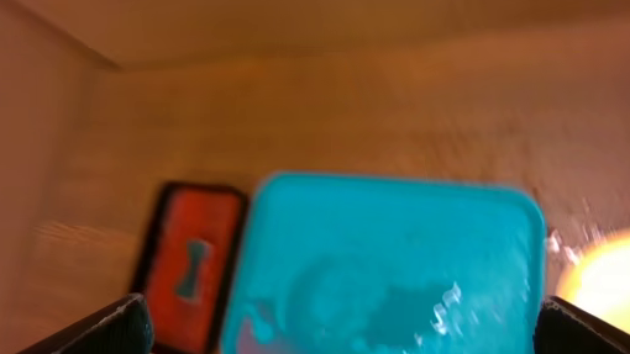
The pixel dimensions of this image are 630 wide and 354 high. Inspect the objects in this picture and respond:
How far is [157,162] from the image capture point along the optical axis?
0.827m

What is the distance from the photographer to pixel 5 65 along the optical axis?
0.877 meters

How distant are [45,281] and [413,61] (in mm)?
859

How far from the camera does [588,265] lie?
0.422 meters

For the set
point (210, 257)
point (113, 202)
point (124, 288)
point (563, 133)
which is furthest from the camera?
point (113, 202)

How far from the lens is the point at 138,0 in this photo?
2.354 feet

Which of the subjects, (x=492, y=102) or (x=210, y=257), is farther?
(x=210, y=257)

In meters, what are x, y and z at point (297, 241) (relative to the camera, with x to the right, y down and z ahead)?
(-0.026, 0.097, 0.611)

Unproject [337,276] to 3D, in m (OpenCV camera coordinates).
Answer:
(0.033, 0.140, 0.562)

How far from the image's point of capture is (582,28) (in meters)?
0.510

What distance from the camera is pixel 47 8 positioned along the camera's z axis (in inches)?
32.16

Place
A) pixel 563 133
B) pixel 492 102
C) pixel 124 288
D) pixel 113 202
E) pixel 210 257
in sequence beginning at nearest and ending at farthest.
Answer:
pixel 563 133
pixel 492 102
pixel 210 257
pixel 124 288
pixel 113 202

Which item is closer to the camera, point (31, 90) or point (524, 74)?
point (524, 74)

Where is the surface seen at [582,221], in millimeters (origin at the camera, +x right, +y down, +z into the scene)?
(309, 52, 442)

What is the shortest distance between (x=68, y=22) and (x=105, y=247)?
473 mm

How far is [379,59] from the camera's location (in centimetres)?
64.9

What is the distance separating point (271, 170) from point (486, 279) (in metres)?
0.375

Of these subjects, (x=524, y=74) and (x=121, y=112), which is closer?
(x=524, y=74)

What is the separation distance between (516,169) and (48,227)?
3.160 ft

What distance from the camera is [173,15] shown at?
73.7 centimetres

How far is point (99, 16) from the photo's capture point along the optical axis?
80.1cm

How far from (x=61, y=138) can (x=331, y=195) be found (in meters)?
0.750

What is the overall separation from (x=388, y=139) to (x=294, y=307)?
0.919 ft
